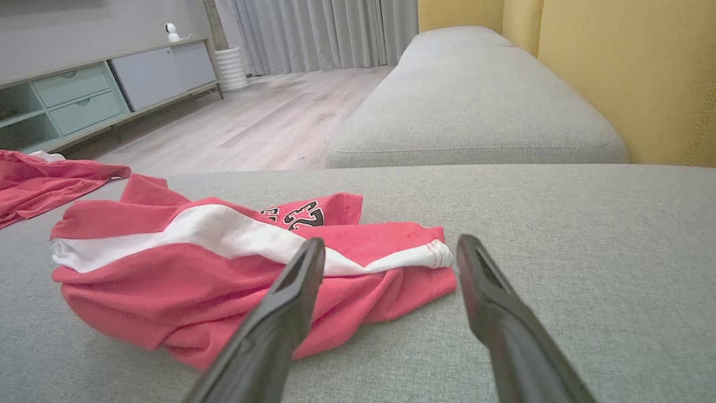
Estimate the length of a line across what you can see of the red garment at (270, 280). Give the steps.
True size ≈ 24.8 cm
Edge pixels: (56, 262), (440, 296)
Size in pixels = √((440 - 56)² + (296 - 262)²) = 386 px
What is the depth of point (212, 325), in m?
0.188
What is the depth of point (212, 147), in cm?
180.1
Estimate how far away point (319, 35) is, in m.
3.503
